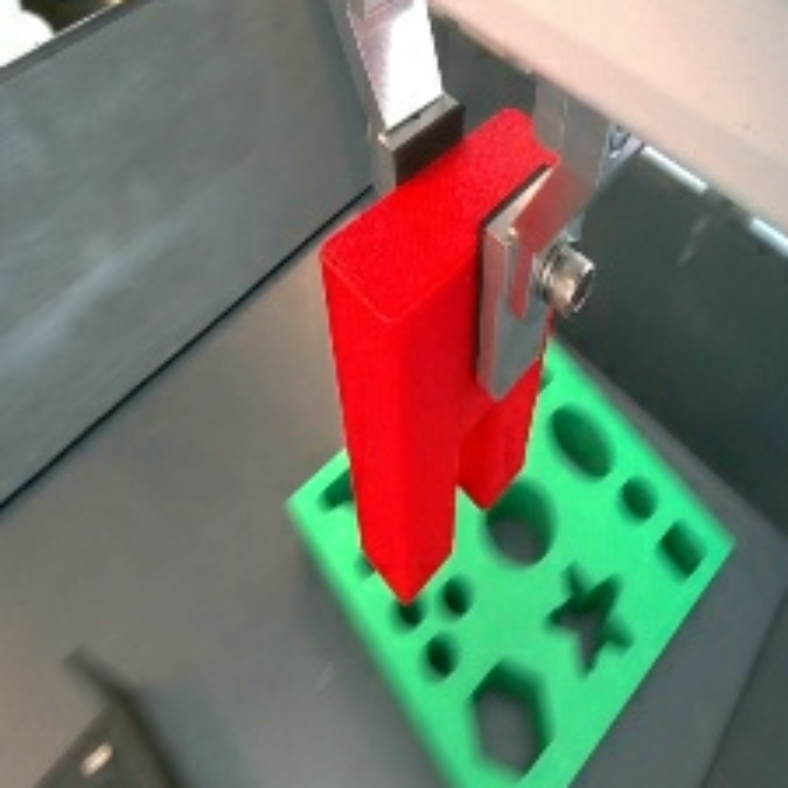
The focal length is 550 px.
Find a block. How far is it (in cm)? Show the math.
Position in the image: (548, 607)
Edge pixels: (386, 682), (696, 498)
Size in the image = √((696 - 386)² + (682 - 498)²) = 360 px
Real size ≈ 24.5 cm
Distance = focal length · real size / size in the image = 550 · 24.5 / 360 = 37.4 cm
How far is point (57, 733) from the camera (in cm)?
37.6
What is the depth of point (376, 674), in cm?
39.7
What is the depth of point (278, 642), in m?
0.404
